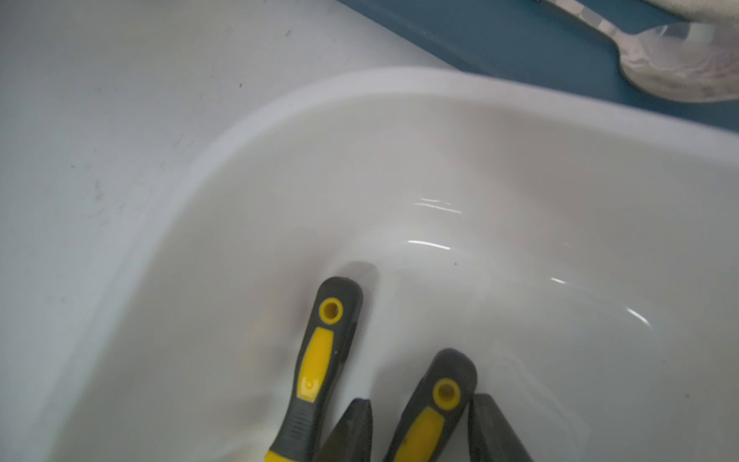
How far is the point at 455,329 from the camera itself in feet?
0.339

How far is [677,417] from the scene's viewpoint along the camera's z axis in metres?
0.082

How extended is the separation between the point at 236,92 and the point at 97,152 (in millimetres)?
78

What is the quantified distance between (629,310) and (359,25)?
17.1 centimetres

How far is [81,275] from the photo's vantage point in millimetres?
145

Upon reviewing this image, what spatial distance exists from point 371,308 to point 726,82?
15.1 centimetres

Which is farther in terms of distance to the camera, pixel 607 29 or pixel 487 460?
pixel 607 29

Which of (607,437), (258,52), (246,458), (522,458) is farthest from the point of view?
(258,52)

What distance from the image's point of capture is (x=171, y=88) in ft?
0.546

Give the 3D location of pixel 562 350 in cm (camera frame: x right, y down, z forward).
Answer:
(7.1, 4.1, 9.4)

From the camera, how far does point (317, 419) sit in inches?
3.65

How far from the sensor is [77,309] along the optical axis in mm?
139

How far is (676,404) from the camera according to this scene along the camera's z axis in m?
0.083

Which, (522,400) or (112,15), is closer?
(522,400)

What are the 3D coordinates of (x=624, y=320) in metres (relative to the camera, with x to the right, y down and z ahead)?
(0.093, 0.030, 0.091)

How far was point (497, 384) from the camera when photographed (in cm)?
9.6

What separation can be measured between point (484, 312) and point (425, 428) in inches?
1.74
